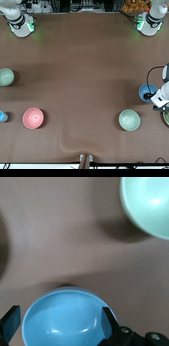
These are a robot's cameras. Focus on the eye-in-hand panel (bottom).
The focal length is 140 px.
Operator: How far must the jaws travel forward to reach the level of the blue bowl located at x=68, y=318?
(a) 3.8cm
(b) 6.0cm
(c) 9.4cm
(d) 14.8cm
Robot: (b)
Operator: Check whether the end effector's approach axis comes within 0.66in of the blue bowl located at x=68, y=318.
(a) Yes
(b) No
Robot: (b)
